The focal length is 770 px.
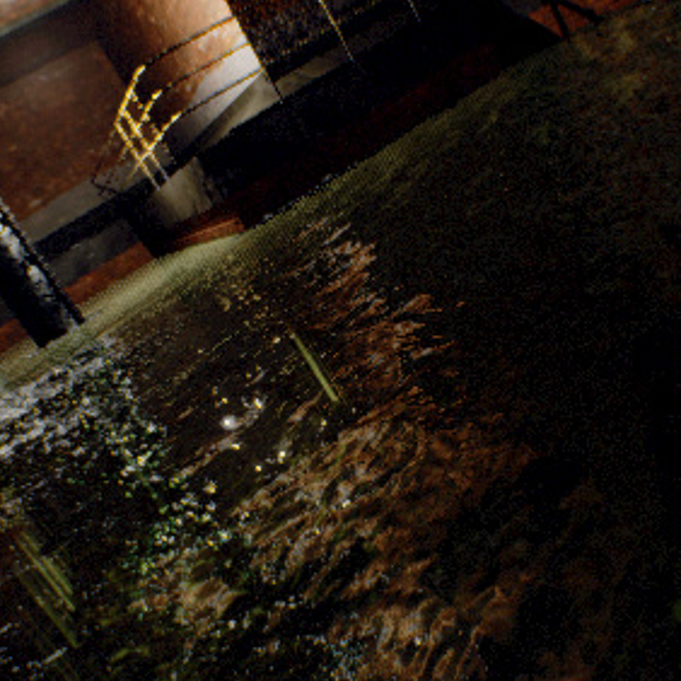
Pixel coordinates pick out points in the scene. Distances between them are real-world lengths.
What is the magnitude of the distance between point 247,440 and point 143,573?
3.88 metres

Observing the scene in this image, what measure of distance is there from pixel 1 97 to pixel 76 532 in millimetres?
12810

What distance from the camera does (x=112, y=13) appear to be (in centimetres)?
1853

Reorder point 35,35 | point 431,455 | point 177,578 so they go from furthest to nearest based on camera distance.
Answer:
1. point 35,35
2. point 177,578
3. point 431,455

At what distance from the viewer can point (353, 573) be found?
9131mm

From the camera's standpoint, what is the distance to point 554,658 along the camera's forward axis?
6719 mm

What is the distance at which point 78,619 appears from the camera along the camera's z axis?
1008cm

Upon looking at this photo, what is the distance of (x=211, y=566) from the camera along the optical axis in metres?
11.3

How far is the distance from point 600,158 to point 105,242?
12.6m

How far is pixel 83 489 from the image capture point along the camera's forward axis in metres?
16.8

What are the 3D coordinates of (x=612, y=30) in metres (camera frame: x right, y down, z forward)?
(3.52, -3.99, 10.04)

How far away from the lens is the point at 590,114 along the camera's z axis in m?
11.2

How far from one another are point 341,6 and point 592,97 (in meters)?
4.81

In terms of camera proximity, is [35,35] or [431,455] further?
[35,35]

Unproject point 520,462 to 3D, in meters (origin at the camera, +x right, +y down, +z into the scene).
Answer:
(2.25, 1.54, 9.56)

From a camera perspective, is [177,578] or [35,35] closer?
[177,578]

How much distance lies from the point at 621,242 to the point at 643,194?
3.09 ft

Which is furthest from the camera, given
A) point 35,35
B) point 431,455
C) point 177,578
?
point 35,35

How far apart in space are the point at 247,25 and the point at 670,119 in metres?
6.80

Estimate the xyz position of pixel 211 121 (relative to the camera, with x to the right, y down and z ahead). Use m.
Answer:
(-2.81, -4.75, 17.03)

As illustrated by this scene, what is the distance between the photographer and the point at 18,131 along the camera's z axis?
819 inches

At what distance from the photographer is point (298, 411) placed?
1372 centimetres
